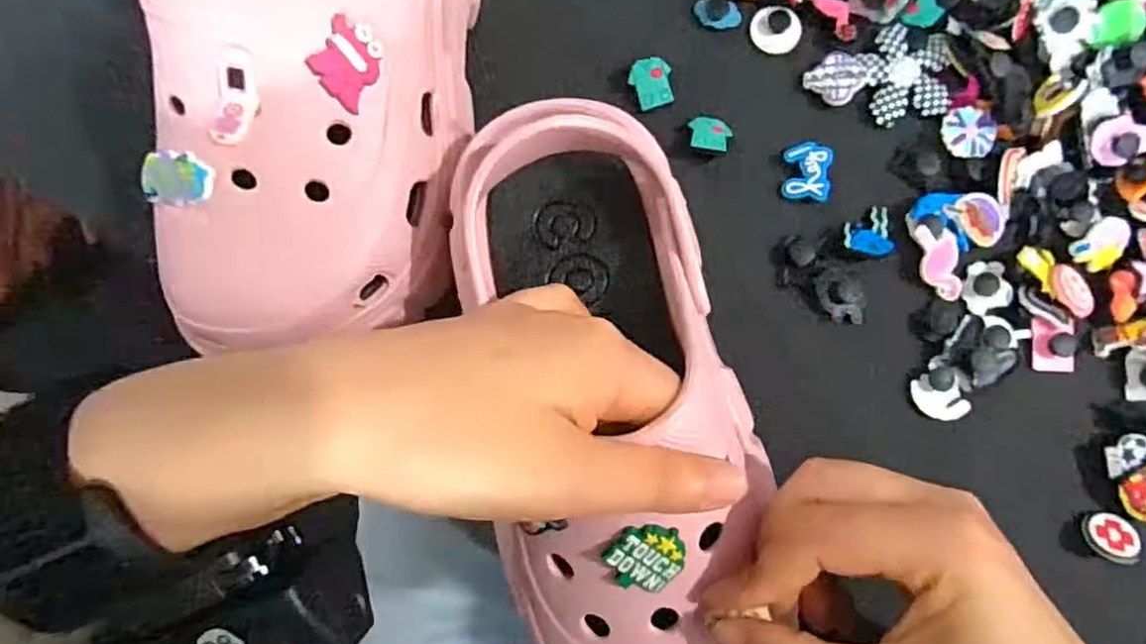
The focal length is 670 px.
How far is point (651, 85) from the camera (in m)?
0.331
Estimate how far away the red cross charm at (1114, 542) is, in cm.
30.5
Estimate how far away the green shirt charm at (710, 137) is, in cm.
32.8
